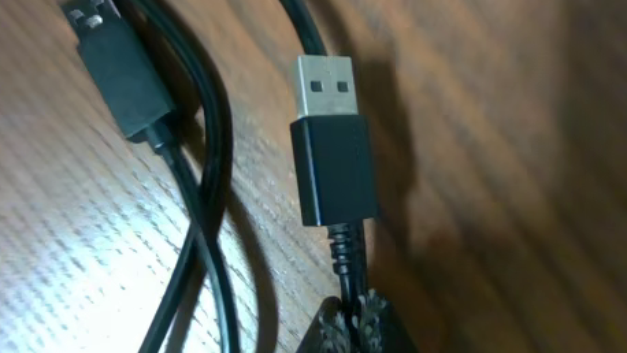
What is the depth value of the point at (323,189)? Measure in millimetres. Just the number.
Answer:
90
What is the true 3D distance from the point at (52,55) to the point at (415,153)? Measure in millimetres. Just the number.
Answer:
94
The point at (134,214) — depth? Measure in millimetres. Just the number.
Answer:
114
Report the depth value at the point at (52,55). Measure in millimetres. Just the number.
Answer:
117
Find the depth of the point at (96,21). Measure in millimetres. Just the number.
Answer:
111
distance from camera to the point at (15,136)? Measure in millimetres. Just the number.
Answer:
118
